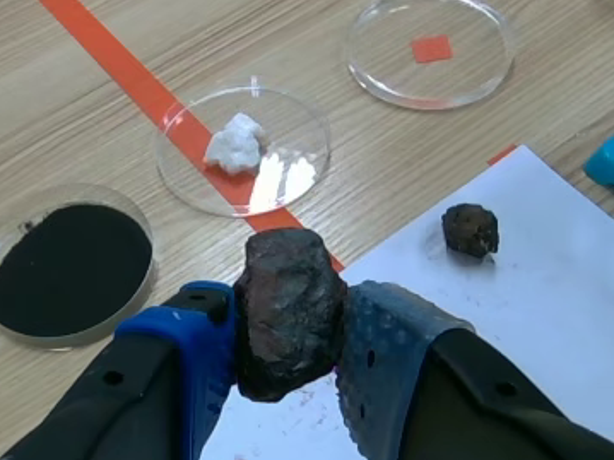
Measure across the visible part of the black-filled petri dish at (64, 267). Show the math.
Real span ≈ 9.0 cm
Edges: (7, 328), (132, 203)
Apparent span = √((132 − 7)² + (328 − 203)²) = 177 px
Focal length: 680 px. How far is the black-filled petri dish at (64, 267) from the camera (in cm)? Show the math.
Depth = focal length × real span / apparent span = 680 × 9.0 / 177 = 34.6 cm
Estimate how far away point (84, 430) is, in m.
0.09
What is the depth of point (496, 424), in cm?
9.2
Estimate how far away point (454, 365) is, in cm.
10.4
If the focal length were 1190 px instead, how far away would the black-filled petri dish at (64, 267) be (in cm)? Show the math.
Depth = focal length × real span / apparent span = 1190 × 9.0 / 177 = 60.5 cm
